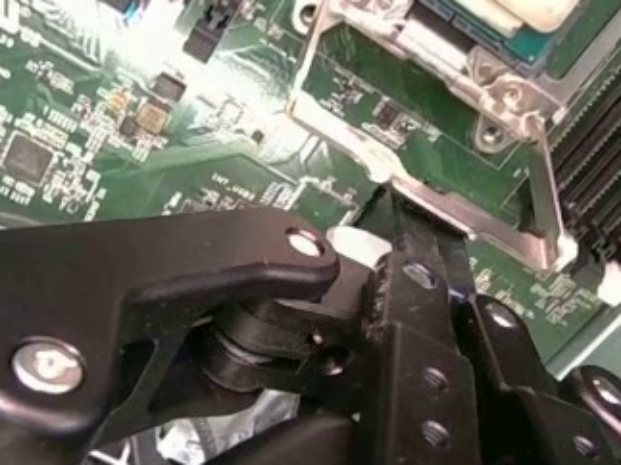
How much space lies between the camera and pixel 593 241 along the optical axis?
0.654 feet

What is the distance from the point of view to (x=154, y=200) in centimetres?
21.5

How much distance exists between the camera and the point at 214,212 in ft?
0.370

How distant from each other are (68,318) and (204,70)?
12.9cm

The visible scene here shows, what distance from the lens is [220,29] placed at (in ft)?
0.600

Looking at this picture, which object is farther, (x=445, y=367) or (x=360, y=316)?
(x=360, y=316)

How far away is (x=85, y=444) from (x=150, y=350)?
0.028 metres

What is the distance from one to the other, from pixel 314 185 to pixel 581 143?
2.83 inches

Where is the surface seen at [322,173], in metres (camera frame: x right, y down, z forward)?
(0.003, -0.016, 0.209)

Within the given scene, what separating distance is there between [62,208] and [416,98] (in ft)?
0.336

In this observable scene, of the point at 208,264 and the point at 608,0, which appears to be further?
the point at 608,0

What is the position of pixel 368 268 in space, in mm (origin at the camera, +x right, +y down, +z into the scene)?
(10, 6, 130)

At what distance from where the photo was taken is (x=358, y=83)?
7.70 inches

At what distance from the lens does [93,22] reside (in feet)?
0.631

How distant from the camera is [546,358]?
0.768 feet

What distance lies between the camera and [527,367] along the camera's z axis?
113 millimetres

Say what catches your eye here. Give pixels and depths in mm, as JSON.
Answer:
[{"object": "thin bright lever rod", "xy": [552, 181], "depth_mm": 190}, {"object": "cpu cover", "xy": [437, 43], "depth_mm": 185}]

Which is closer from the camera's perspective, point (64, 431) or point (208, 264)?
point (64, 431)
